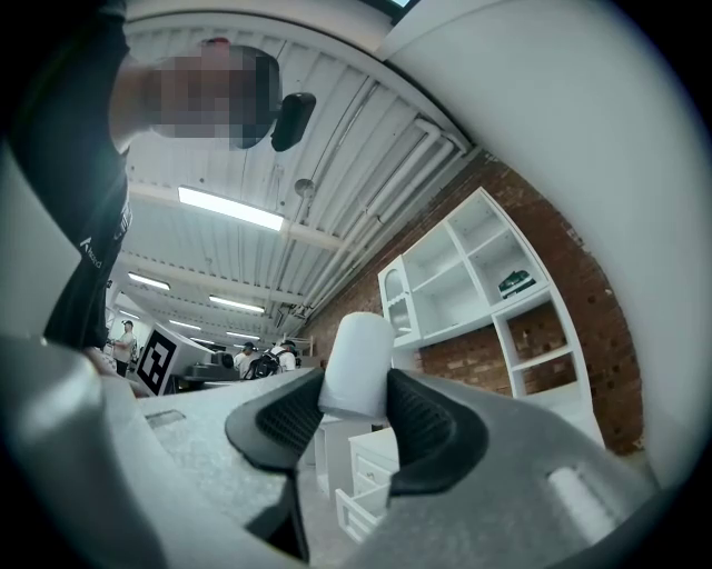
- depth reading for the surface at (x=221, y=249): 2.40 m
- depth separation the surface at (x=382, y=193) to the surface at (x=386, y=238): 0.55 m
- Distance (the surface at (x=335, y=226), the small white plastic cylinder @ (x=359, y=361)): 2.33 m
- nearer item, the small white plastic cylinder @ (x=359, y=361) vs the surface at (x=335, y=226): the small white plastic cylinder @ (x=359, y=361)
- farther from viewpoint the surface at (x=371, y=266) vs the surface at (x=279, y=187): the surface at (x=371, y=266)
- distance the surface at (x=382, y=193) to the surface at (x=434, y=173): 0.53 m
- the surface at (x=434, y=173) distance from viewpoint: 1.32 m
